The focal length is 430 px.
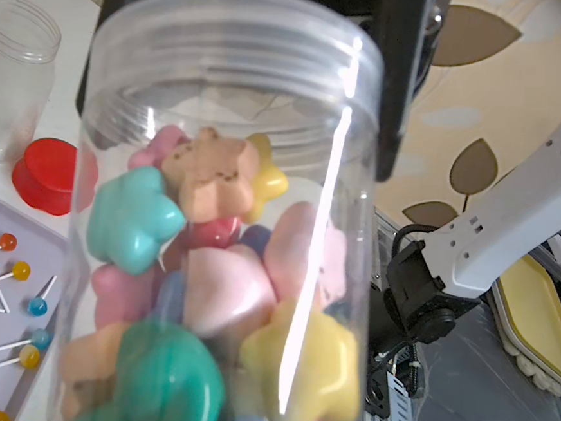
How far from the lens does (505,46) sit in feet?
2.293

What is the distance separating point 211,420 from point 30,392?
295 mm

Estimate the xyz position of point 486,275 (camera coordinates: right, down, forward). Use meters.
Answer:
(0.203, 0.063, 0.491)

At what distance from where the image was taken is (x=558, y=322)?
0.996 metres

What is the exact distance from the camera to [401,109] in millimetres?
101

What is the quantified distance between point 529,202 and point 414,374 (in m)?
0.278

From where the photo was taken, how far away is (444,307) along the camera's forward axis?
20.35 inches

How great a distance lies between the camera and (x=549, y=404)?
0.849m

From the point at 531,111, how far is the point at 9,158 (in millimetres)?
735

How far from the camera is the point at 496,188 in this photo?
1.560ft

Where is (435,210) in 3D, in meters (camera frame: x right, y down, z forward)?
(0.270, 0.002, 0.860)

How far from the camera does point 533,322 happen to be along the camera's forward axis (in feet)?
2.977

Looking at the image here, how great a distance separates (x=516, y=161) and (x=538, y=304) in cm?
33.7

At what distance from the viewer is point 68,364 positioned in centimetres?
6.9

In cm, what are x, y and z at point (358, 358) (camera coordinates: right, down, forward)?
(1.3, 2.5, 8.2)

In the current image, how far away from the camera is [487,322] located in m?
0.883

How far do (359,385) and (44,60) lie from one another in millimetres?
350
